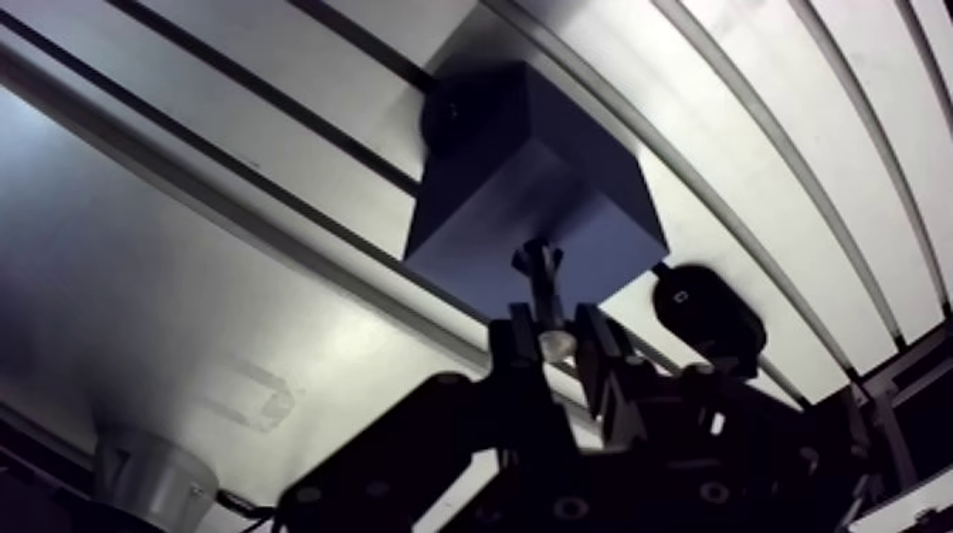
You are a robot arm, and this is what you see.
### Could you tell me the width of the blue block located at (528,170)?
11 cm

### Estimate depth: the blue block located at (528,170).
18 cm

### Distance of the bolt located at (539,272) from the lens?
19 cm

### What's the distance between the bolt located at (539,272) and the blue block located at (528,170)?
4 cm

